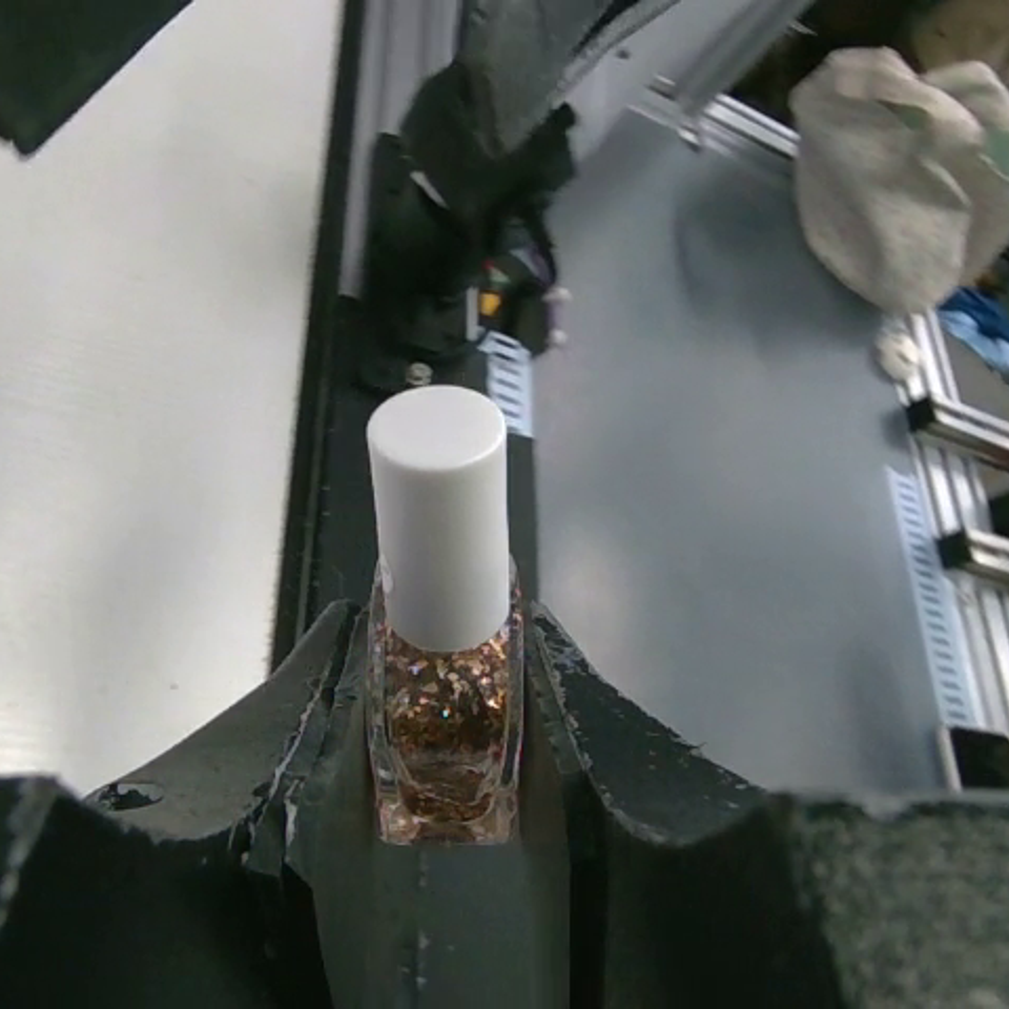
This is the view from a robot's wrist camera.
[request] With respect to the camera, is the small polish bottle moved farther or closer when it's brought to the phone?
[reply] Farther.
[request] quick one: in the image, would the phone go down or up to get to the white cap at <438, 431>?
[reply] Up.
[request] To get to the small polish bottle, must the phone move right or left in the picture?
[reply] Left.
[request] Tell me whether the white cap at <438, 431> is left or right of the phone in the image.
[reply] Left.
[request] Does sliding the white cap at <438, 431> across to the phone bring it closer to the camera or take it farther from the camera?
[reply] Farther.
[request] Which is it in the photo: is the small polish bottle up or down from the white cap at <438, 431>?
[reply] Down.
